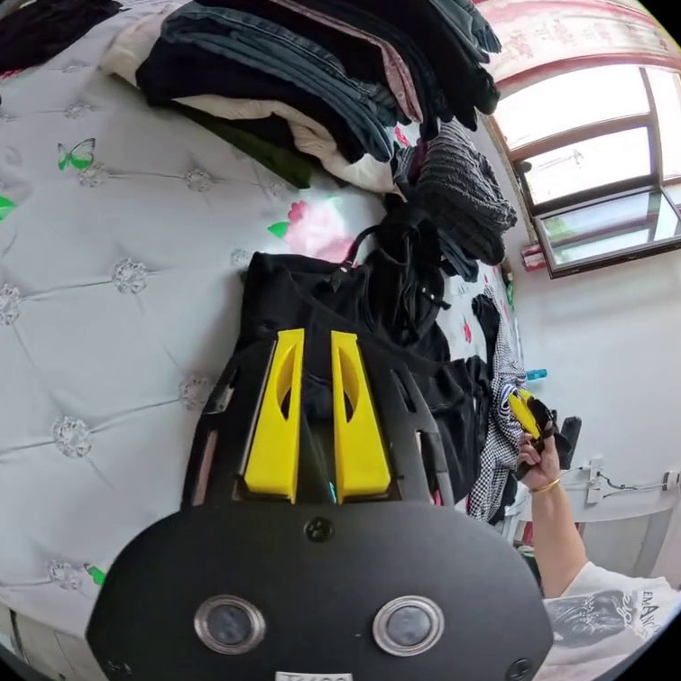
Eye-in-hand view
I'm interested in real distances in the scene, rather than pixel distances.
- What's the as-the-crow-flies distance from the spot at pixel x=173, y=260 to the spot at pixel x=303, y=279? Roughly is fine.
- 173 mm.
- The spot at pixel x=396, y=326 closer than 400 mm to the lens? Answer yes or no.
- No.
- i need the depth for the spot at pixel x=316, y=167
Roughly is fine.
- 400 mm.
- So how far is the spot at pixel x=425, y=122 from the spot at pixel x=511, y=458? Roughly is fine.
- 1197 mm.
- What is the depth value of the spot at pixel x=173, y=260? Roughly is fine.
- 237 mm.
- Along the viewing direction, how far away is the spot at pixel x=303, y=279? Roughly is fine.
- 347 mm.
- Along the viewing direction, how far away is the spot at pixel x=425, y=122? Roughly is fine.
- 317 mm.
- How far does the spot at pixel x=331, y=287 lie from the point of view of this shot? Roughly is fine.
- 372 mm.
